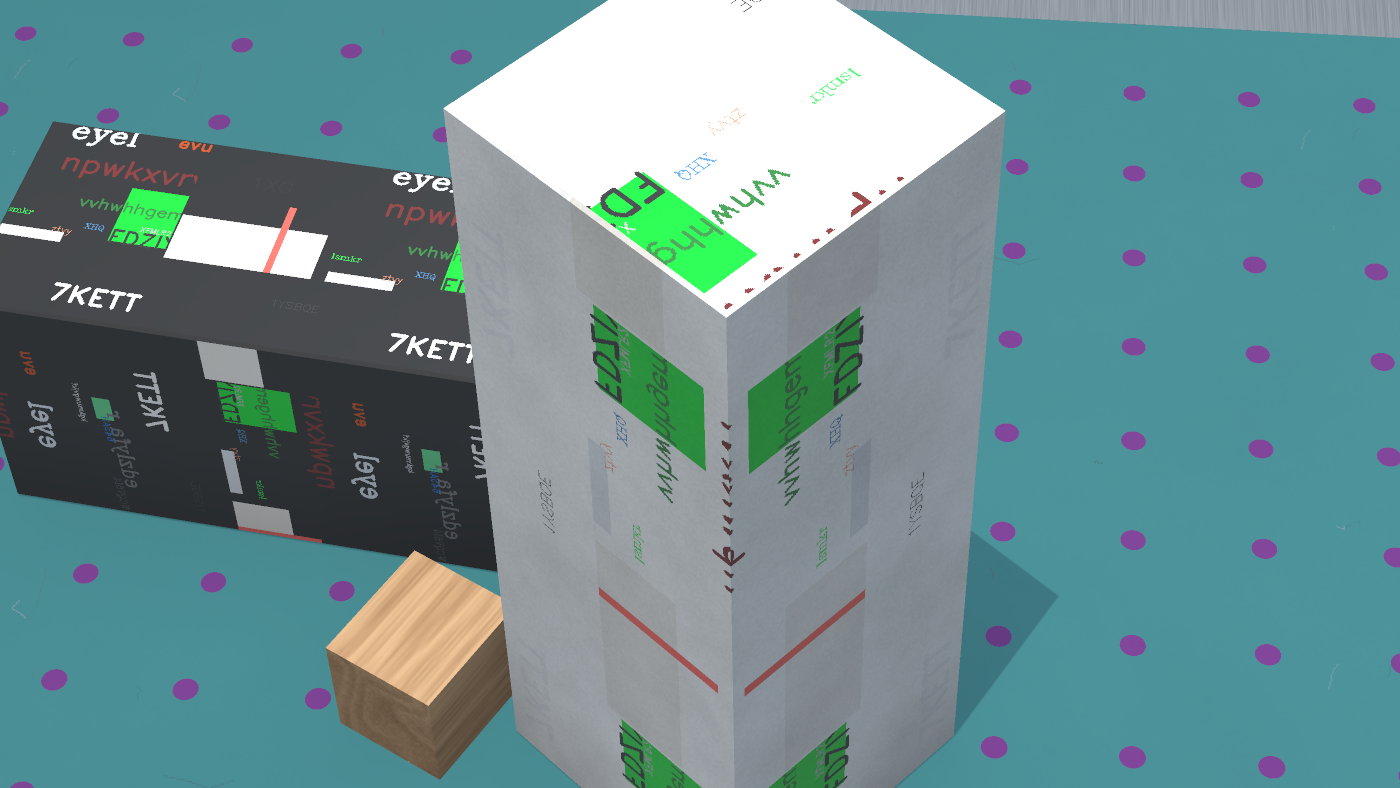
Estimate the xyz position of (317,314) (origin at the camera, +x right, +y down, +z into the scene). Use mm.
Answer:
(-91, -19, 695)

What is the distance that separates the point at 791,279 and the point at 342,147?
1.123ft

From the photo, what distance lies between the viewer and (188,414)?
714 mm

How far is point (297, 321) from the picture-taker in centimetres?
69.4

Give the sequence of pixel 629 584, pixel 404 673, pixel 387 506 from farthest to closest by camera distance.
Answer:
pixel 387 506, pixel 404 673, pixel 629 584

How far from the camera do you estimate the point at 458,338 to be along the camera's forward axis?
689 millimetres

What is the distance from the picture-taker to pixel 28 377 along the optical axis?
0.717 metres

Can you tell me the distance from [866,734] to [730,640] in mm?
87

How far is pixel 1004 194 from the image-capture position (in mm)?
821

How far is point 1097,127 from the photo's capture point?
0.838m

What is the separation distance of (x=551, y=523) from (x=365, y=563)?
13.3 cm

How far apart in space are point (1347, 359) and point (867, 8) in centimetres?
120.8

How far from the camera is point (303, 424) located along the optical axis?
2.320ft

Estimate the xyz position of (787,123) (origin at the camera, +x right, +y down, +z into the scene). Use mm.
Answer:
(16, -50, 542)

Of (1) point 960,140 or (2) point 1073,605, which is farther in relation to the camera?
(2) point 1073,605

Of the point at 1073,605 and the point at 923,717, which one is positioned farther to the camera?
the point at 1073,605

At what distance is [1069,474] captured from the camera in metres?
0.754
